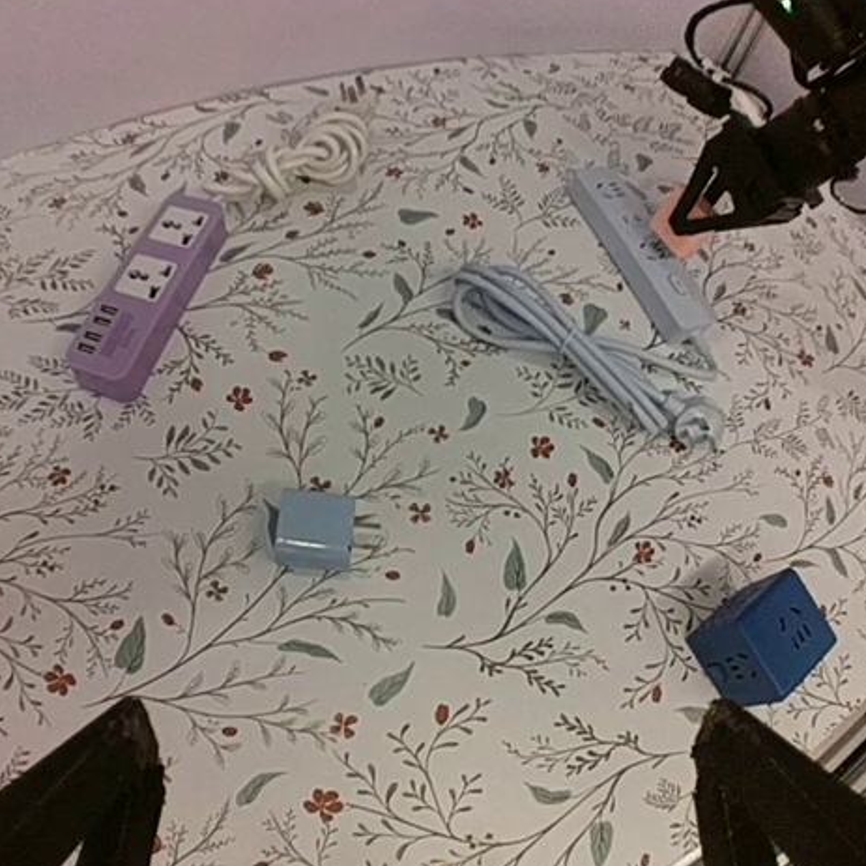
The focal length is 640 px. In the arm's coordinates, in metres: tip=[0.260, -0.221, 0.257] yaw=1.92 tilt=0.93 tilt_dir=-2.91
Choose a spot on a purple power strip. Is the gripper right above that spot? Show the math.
Purple power strip: at (116, 348)
Going straight down, the gripper lands at: (351, 732)
Error right in the image ≈ -0.160 m
Error up in the image ≈ 0.212 m
Image right, in the arm's axes = (cos(yaw), sin(yaw)) = (cos(1.92), sin(1.92)) = (-0.342, 0.940)
Image up, in the arm's axes = (-sin(yaw), cos(yaw)) = (-0.940, -0.342)
Move = error right × image right + error up × image up = -0.160 × (-0.342, 0.940) + 0.212 × (-0.940, -0.342) = (-0.145, -0.223) m
Target = tip + move = (0.260, -0.221) + (-0.145, -0.223) = (0.115, -0.444) m
Distance to move = √((-0.145)² + (-0.223)²) = 0.266 m
Lined up (within 0.02 m)? 0.266 ≥ 0.02, so no
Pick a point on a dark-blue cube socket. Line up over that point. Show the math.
Dark-blue cube socket: at (769, 635)
Going straight down, the gripper lands at: (351, 732)
Error right in the image ≈ 0.227 m
Error up in the image ≈ 0.042 m
Image right, in the arm's axes = (cos(yaw), sin(yaw)) = (cos(1.92), sin(1.92)) = (-0.342, 0.940)
Image up, in the arm's axes = (-sin(yaw), cos(yaw)) = (-0.940, -0.342)
Move = error right × image right + error up × image up = 0.227 × (-0.342, 0.940) + 0.042 × (-0.940, -0.342) = (-0.117, 0.199) m
Target = tip + move = (0.260, -0.221) + (-0.117, 0.199) = (0.143, -0.022) m
Distance to move = √((-0.117)² + 0.199²) = 0.231 m
Lined up already (within 0.02 m)? 0.231 ≥ 0.02, so no
